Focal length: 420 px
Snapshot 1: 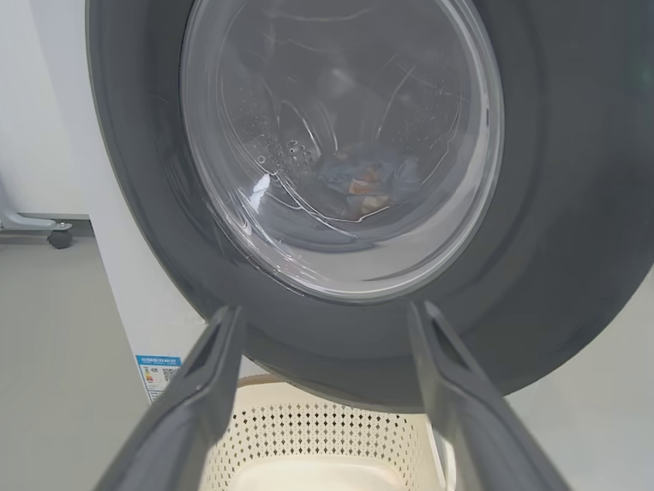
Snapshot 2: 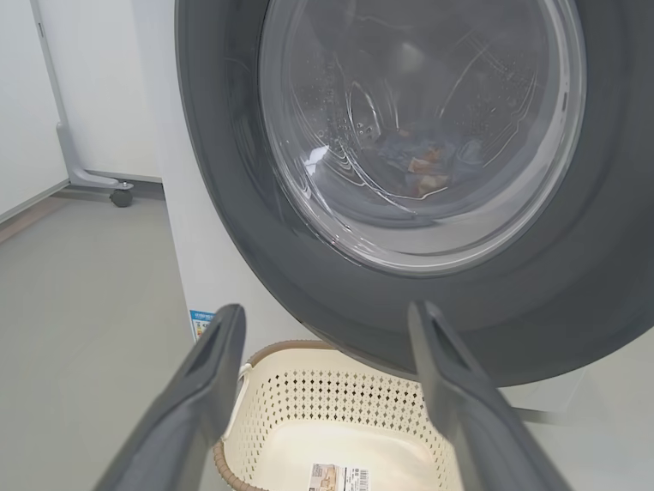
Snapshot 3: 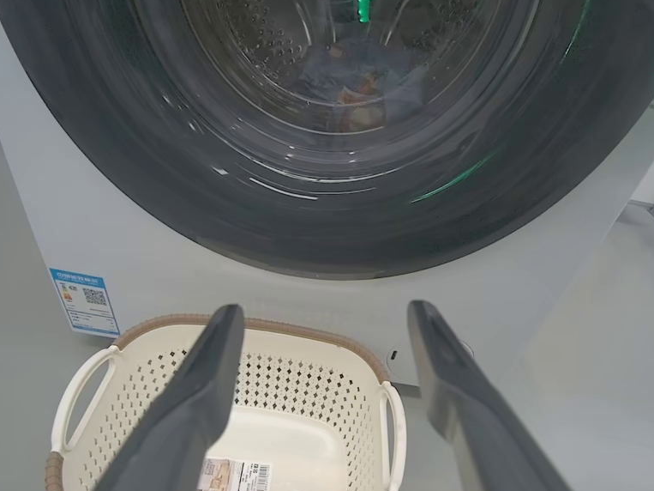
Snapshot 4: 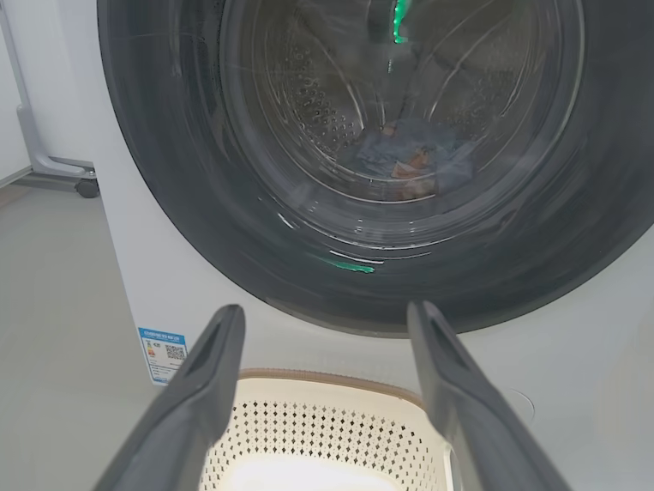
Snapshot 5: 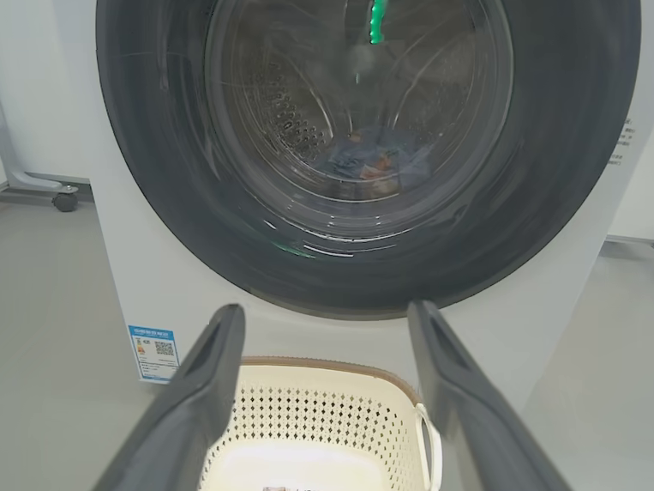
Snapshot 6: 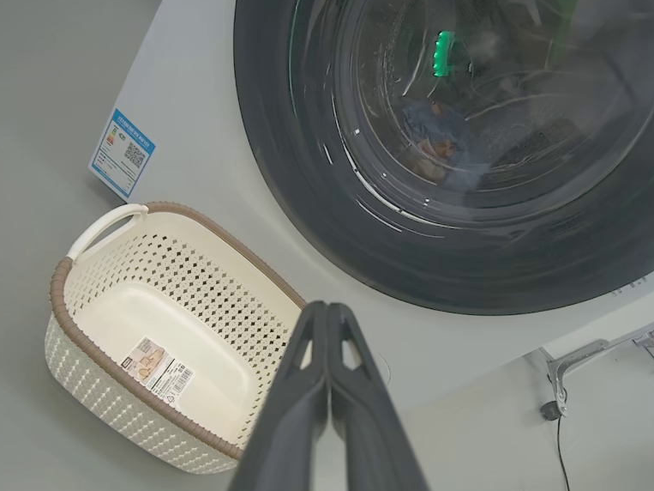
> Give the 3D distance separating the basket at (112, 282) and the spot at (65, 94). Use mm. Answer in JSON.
{"result_mm": 373}
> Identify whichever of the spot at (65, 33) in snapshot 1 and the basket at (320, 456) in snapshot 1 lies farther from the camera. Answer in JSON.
{"result": "basket at (320, 456) in snapshot 1"}
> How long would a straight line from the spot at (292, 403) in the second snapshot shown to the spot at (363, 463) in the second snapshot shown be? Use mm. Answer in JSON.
{"result_mm": 126}
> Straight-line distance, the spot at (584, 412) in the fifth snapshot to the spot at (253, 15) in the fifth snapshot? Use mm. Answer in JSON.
{"result_mm": 750}
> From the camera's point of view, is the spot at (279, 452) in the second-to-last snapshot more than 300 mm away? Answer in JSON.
{"result": true}
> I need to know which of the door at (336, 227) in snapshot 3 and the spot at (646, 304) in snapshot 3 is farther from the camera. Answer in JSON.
{"result": "spot at (646, 304) in snapshot 3"}
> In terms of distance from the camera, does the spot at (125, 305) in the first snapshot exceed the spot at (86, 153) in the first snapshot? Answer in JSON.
{"result": true}
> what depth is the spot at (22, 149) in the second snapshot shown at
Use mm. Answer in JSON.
{"result_mm": 1079}
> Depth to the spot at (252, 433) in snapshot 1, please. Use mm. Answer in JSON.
{"result_mm": 550}
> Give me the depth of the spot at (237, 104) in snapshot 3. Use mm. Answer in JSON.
{"result_mm": 383}
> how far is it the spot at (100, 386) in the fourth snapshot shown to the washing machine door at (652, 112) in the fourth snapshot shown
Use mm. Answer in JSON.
{"result_mm": 734}
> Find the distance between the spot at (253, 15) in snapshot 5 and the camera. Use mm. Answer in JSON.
{"result_mm": 411}
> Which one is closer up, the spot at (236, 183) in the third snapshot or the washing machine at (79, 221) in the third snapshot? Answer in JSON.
{"result": "spot at (236, 183) in the third snapshot"}
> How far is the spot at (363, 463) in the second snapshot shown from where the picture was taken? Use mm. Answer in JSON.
{"result_mm": 552}
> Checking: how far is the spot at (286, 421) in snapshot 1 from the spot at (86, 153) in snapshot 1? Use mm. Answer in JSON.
{"result_mm": 412}
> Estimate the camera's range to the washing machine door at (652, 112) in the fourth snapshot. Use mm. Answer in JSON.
{"result_mm": 305}
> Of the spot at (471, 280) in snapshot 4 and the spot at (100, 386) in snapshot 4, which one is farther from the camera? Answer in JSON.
{"result": "spot at (100, 386) in snapshot 4"}
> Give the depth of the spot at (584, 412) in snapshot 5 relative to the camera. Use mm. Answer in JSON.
{"result_mm": 673}
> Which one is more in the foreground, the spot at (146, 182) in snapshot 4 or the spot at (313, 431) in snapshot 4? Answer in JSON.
{"result": "spot at (146, 182) in snapshot 4"}
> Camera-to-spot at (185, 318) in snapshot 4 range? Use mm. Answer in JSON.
{"result_mm": 520}
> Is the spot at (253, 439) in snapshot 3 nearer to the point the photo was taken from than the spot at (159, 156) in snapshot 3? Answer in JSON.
{"result": false}
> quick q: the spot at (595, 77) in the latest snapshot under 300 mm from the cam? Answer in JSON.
{"result": false}
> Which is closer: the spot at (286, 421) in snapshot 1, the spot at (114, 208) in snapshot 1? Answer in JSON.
{"result": "spot at (114, 208) in snapshot 1"}
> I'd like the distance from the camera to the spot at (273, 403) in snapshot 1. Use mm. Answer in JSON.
{"result_mm": 543}
